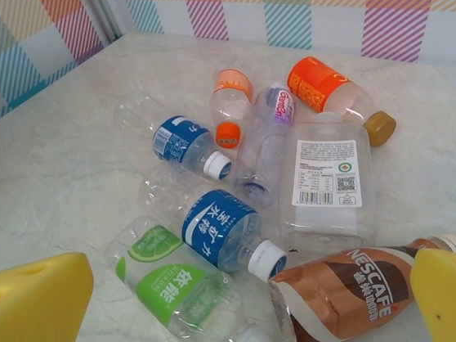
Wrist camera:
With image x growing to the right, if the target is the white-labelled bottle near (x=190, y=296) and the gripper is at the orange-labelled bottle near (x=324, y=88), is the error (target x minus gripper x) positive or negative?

negative

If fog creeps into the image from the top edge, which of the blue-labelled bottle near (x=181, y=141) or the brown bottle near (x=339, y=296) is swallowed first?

the blue-labelled bottle

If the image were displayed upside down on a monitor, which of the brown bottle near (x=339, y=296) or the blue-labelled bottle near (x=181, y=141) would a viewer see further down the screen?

the blue-labelled bottle

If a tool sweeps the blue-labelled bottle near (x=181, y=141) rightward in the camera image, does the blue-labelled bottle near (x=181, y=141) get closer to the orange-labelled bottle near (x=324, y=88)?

yes

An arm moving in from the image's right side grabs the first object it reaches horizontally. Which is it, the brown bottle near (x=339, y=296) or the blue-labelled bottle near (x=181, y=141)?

the brown bottle

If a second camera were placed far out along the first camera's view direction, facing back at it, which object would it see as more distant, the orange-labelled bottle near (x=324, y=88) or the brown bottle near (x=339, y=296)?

the brown bottle

